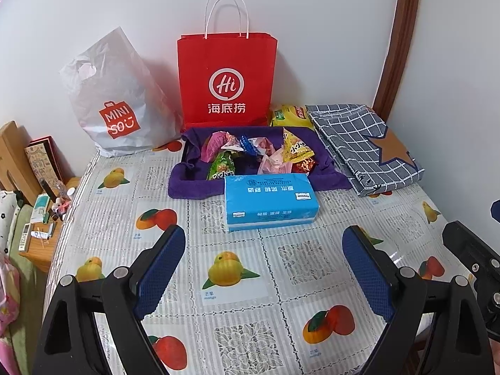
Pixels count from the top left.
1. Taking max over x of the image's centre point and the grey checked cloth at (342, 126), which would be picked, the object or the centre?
the object
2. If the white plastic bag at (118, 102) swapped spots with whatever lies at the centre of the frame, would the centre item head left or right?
left
